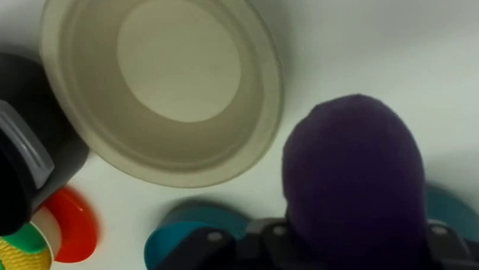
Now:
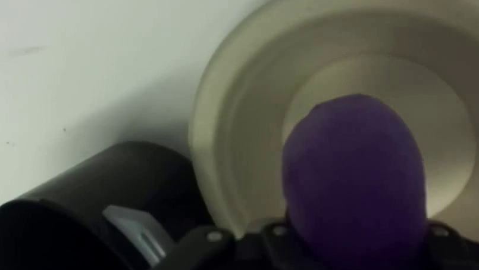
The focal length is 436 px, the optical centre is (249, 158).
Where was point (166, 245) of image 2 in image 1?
[19, 123]
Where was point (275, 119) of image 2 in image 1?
[110, 40]
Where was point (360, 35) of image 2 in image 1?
out of view
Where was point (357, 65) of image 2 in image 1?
[163, 4]
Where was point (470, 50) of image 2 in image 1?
[216, 1]
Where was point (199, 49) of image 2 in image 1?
out of view
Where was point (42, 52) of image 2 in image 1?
out of view
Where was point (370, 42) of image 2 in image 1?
out of view
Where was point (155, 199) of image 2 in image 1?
[15, 94]
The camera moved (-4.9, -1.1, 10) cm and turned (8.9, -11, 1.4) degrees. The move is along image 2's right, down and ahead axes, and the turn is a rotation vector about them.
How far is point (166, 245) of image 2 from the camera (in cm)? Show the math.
In image 1: (19, 123)
Lens distortion: small
Corrected for the turn = (19, 123) rotated by (-8.9, 11, -1.4) degrees = (117, 195)
Disparity in y = 195 − 245 = -50 px
Pixels from centre = 195 − 158 = 37 px
Depth = (focal length × move down − pixels from centre × move ahead) ÷ disparity = (436 × (-1.1) − 37 × 10) ÷ (-50) = (-479.6 − 370) ÷ (-50) = -849.6 ÷ (-50) = 17.0 cm
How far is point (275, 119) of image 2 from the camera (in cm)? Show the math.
In image 1: (110, 40)
Lens distortion: small
Corrected for the turn = (110, 40) rotated by (-8.9, 11, -1.4) degrees = (199, 116)
Disparity in x = 199 − 275 = -76 px
Pixels from centre = 199 − 249 = -50 px
Depth = (focal length × move right − pixels from centre × move ahead) ÷ disparity = (436 × (-4.9) − (-50) × 10) ÷ (-76) = (-2136.4 − (-500)) ÷ (-76) = -1636.4 ÷ (-76) = 21.5 cm
